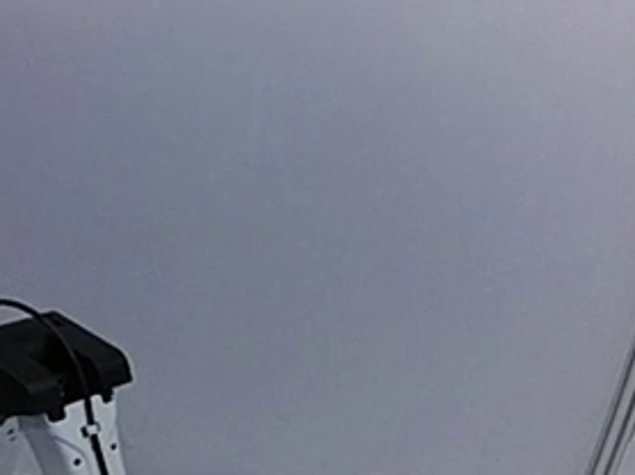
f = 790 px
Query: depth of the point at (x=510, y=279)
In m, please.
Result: around 0.915 metres
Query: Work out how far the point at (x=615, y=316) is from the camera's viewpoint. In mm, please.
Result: around 938 millimetres
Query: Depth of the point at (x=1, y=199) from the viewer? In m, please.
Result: around 0.861 metres
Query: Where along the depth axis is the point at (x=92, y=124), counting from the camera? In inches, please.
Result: around 33.1 inches
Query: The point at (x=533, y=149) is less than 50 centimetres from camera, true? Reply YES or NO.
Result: NO
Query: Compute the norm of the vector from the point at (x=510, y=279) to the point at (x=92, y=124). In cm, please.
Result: around 51.3 centimetres
